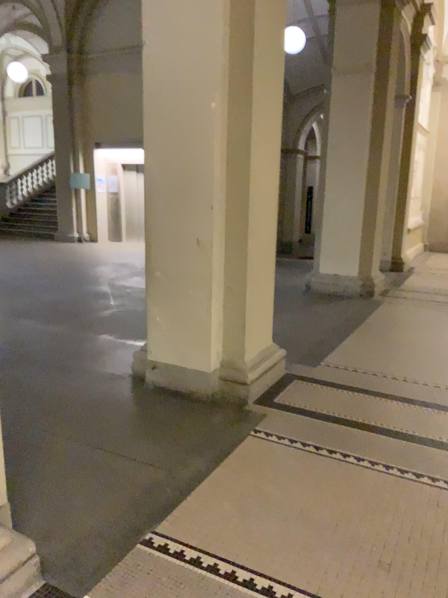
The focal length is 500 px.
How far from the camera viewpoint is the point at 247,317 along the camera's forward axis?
12.4 ft

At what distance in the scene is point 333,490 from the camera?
8.35 feet

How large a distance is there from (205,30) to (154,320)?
2.02 metres

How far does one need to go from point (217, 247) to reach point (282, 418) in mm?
1262

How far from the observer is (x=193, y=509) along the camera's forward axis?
2373 mm

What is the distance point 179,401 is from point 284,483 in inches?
48.7

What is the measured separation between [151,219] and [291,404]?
167 centimetres

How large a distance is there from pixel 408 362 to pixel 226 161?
2.37 metres

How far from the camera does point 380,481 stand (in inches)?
104

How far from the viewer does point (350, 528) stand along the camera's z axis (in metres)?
2.26

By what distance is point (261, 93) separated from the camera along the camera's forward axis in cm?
340

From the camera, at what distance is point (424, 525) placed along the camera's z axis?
7.50ft

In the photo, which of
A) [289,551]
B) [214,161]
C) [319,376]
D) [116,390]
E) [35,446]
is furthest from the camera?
[319,376]

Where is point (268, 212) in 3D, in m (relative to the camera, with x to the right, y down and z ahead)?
(0.32, -0.62, 3.67)

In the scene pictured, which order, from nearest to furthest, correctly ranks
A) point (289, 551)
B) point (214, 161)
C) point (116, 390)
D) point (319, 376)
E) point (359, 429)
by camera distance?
point (289, 551), point (359, 429), point (214, 161), point (116, 390), point (319, 376)

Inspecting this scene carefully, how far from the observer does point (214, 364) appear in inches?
144

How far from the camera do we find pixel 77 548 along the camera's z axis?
2104mm

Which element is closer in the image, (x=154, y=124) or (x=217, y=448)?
(x=217, y=448)

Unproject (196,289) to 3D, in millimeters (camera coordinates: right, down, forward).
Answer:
(-205, -54, 3539)

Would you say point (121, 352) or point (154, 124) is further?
point (121, 352)

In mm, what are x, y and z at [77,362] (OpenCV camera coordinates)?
(-1277, 559, 4312)

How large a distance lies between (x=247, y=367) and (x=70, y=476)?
156cm

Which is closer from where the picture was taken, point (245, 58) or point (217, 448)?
point (217, 448)
